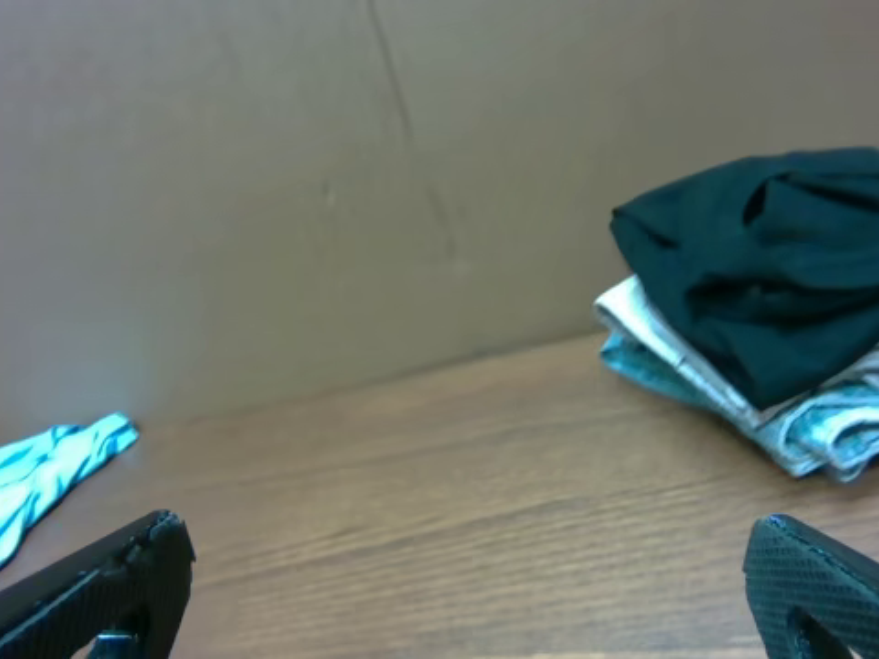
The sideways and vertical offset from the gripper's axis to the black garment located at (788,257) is 177 mm to the right and 30 mm down.
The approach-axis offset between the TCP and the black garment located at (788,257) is 246 mm.
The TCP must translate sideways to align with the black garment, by 177 mm to the right.
